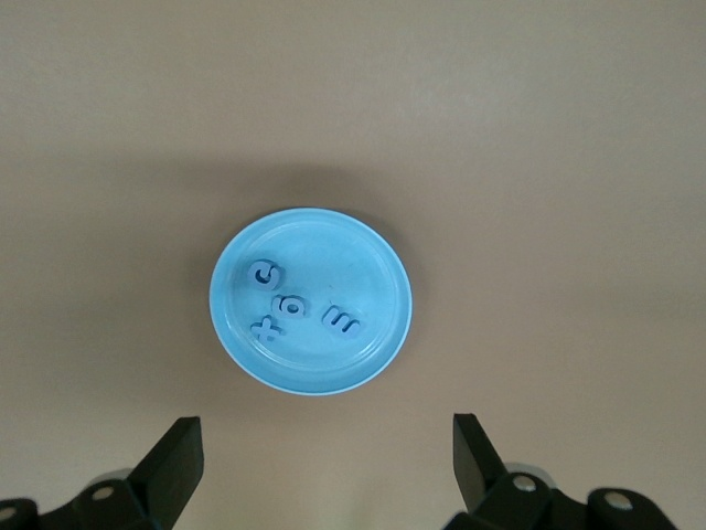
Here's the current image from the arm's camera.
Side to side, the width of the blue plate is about 19.7 centimeters.
